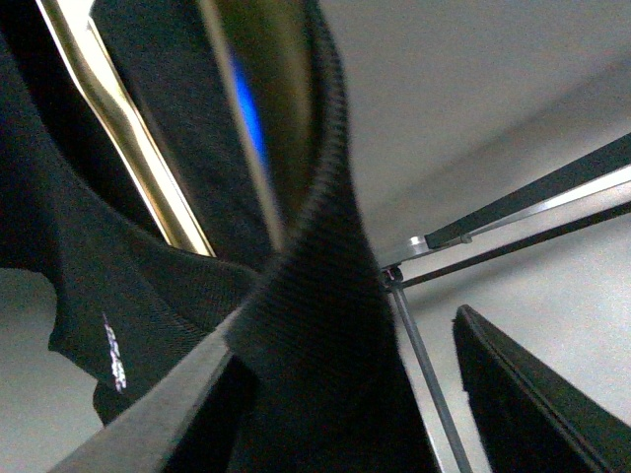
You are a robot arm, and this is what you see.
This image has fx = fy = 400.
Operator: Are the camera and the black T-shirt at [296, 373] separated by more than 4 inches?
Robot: No
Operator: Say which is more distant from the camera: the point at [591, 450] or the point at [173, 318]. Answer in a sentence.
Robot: I think the point at [173, 318].
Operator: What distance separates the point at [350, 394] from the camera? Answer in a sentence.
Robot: It's roughly 2.9 inches from the lens.
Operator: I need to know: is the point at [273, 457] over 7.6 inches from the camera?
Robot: No
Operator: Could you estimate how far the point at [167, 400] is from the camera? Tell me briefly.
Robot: About 2.6 inches from the camera.
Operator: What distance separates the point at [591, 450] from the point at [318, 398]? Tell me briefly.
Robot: ~1.7 inches
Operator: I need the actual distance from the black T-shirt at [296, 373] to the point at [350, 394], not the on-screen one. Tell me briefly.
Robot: Approximately 0.4 inches.
